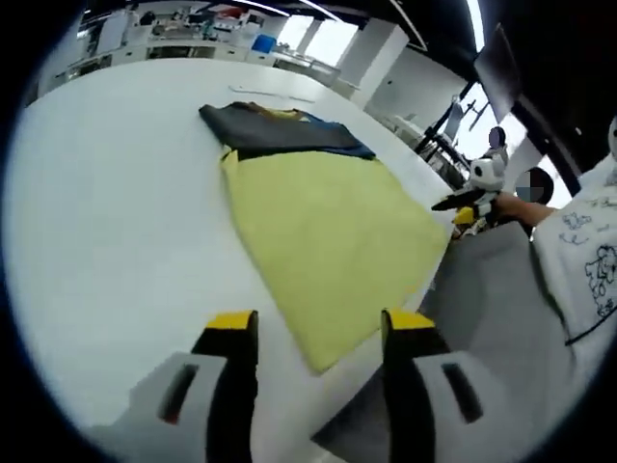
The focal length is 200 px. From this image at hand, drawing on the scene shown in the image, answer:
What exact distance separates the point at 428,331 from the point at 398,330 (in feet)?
0.05

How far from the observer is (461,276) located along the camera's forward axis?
10.97 inches

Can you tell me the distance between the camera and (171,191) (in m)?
0.16

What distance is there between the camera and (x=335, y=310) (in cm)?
16.1

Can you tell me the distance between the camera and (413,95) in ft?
12.86

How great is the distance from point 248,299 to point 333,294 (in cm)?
7.3

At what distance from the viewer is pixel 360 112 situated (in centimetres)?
82.6

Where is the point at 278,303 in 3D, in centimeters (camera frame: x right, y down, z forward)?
(-3.0, 5.8, 14.4)

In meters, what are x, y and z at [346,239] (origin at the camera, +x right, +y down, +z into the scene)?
(0.032, 0.015, 0.223)

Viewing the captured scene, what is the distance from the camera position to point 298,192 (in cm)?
23.4

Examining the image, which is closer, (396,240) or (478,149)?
(396,240)

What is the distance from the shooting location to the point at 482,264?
26.1 cm

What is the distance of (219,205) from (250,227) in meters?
0.04

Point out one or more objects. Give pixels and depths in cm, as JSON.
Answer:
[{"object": "folded garment", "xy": [281, 136], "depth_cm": 29.3}, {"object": "yellow template", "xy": [324, 241], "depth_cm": 20.5}]

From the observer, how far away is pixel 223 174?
202 millimetres

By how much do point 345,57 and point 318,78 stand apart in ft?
7.66

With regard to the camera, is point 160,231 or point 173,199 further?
point 173,199
